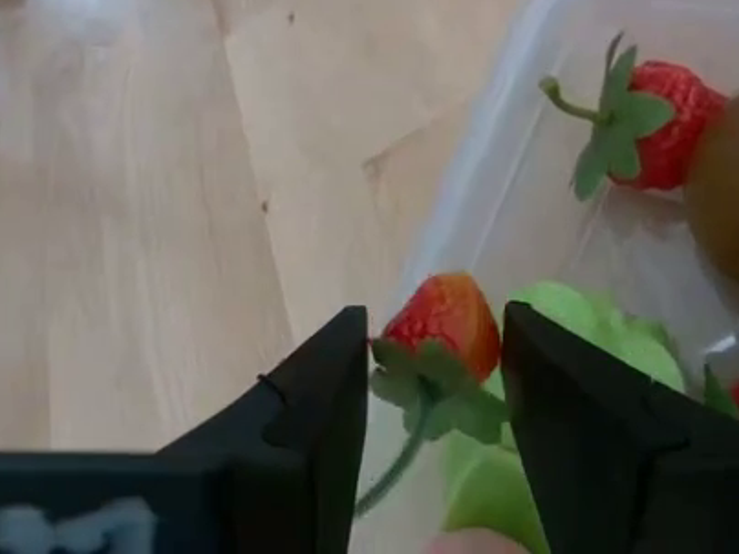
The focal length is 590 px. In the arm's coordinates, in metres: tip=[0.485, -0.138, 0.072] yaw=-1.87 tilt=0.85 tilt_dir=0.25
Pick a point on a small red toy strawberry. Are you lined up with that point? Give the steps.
Small red toy strawberry: pixel (652, 117)
Spot straight below the gripper: (432, 329)
Gap right in the picture ~ 0.040 m
Gap up in the picture ~ 0.050 m
Picture right, in the arm's axes = (cos(yaw), sin(yaw)) = (cos(-1.87), sin(-1.87)) = (-0.295, -0.956)
Picture up, in the arm's axes = (-sin(yaw), cos(yaw)) = (0.956, -0.295)
Move = gap right * picture right + gap up * picture up = 0.040 * (-0.295, -0.956) + 0.050 * (0.956, -0.295) = (0.036, -0.053) m
Goal = tip + move = (0.485, -0.138) + (0.036, -0.053) = (0.521, -0.191) m
Distance to move = sqrt(0.036**2 + (-0.053)**2) = 0.064 m
Lined up (within 0.02 m)? 0.064 >= 0.02, so no
